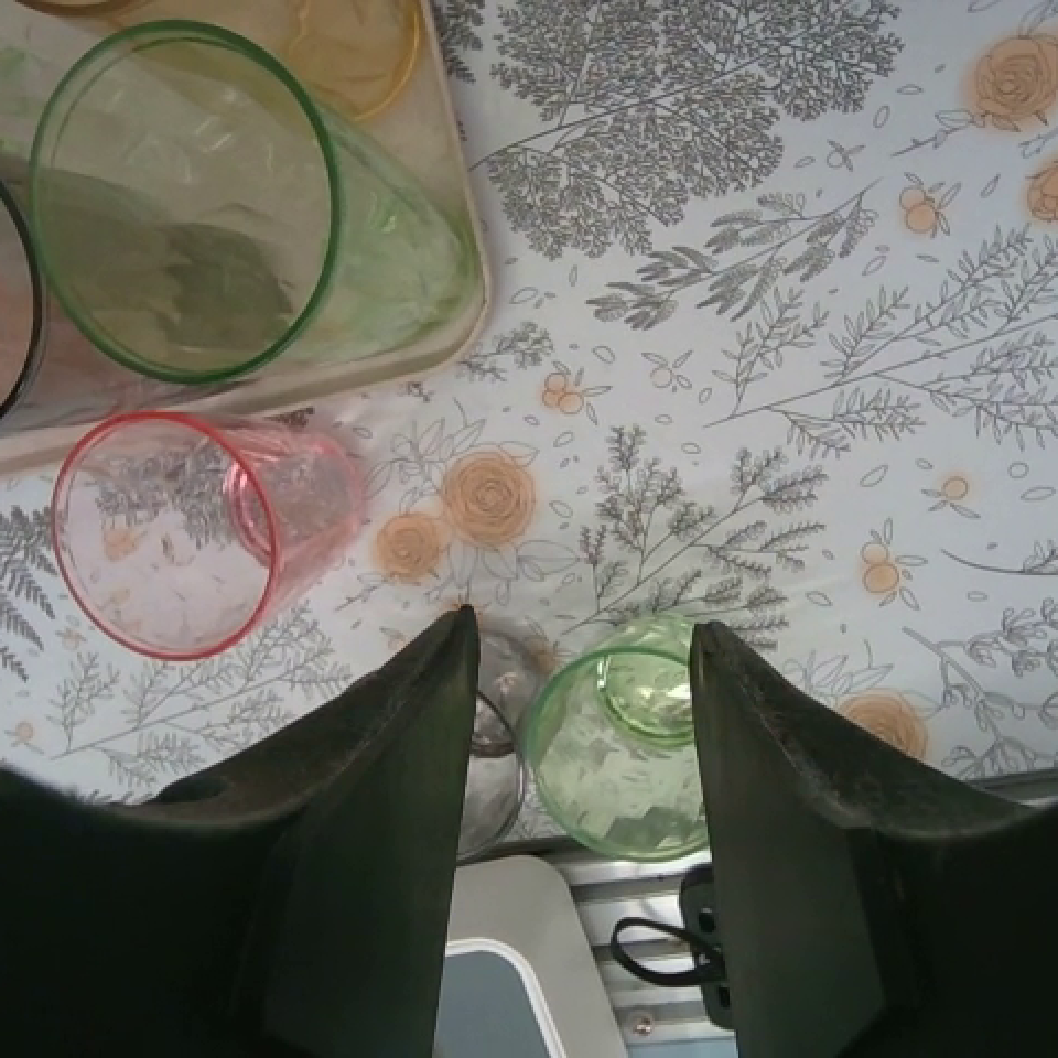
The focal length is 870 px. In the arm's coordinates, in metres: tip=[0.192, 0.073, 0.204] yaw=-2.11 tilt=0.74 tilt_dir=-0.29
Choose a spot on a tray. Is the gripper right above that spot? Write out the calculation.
Tray: at (419, 133)
Going straight down, the gripper lands at: (698, 497)
Error right in the picture ≈ -0.108 m
Error up in the picture ≈ 0.137 m
Picture right, in the arm's axes = (cos(yaw), sin(yaw)) = (cos(-2.11), sin(-2.11)) = (-0.513, -0.858)
Picture up, in the arm's axes = (-sin(yaw), cos(yaw)) = (0.858, -0.513)
Move = error right × picture right + error up × picture up = -0.108 × (-0.513, -0.858) + 0.137 × (0.858, -0.513) = (0.173, 0.022) m
New position = tip + move = (0.192, 0.073) + (0.173, 0.022) = (0.365, 0.095) m
Length of the move = √(0.173² + 0.022²) = 0.174 m
Lined up (within 0.02 m)? 0.174 ≥ 0.02, so no
